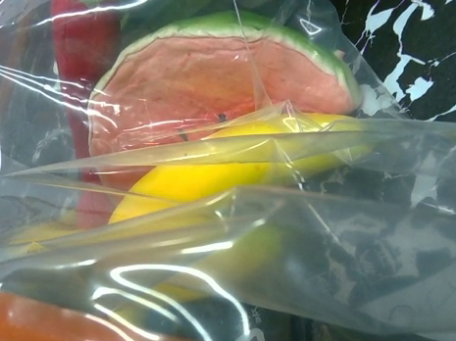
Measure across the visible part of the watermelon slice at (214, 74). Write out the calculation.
Real size ~ 10.2 cm
Edge pixels: (91, 96), (334, 54)
Apparent size = sqrt((334 - 91)**2 + (96 - 54)**2) = 247 px
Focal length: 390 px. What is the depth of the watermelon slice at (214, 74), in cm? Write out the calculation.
Distance from the camera = focal length * real size / apparent size = 390 * 10.2 / 247 = 16.1 cm
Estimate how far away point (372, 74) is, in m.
0.138
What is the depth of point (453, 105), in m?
0.117
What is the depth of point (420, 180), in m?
0.119
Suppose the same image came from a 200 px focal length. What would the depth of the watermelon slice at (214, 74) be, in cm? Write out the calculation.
Distance from the camera = focal length * real size / apparent size = 200 * 10.2 / 247 = 8.3 cm
